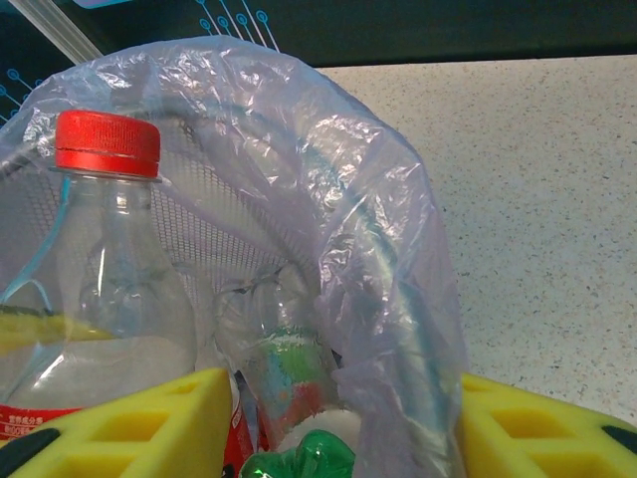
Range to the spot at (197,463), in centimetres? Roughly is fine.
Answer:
7cm
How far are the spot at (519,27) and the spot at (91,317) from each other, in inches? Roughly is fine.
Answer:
20in
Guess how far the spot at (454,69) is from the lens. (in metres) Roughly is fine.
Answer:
0.48m
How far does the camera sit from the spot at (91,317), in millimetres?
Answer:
124mm
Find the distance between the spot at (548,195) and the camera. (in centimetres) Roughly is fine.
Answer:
37cm
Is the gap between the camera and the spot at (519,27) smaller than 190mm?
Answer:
nope
